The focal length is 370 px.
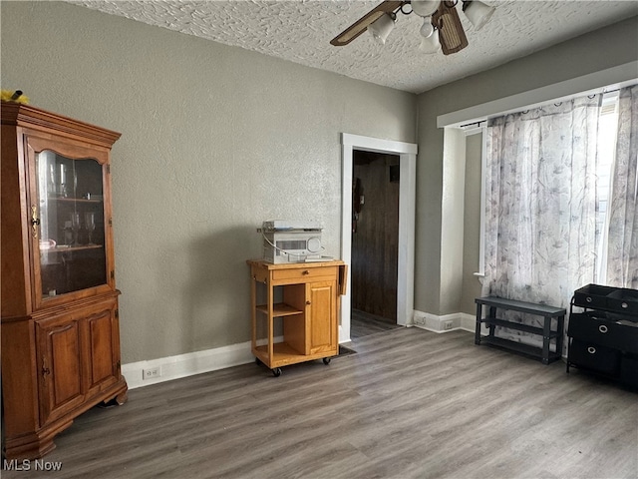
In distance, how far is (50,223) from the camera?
2.14m

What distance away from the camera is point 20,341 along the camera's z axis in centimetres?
195

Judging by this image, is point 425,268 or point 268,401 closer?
point 268,401

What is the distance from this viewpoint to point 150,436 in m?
2.22

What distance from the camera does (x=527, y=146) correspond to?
12.1ft

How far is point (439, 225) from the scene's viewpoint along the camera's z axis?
4285 mm

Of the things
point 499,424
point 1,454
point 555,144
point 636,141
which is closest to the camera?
point 1,454

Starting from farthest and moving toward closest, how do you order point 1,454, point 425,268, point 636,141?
point 425,268
point 636,141
point 1,454

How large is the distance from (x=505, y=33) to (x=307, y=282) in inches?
104

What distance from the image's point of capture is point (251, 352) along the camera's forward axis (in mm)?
3385

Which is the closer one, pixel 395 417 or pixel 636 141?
pixel 395 417

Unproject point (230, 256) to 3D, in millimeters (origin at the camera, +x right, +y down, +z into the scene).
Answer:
(-790, 156, 3277)

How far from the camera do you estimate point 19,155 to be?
1.89 metres

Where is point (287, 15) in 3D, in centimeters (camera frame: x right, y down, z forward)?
(-23, -165, 271)

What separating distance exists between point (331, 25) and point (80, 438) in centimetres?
330

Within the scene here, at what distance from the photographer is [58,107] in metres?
2.54

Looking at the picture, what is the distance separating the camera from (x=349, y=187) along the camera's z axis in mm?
3977

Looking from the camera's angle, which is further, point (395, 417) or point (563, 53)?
point (563, 53)

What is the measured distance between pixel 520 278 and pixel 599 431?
67.8 inches

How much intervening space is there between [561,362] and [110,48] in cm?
463

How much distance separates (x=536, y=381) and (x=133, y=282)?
335 cm

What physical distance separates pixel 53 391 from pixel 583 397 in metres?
3.56

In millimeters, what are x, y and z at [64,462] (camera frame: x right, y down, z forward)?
(-1370, 1199, 1970)
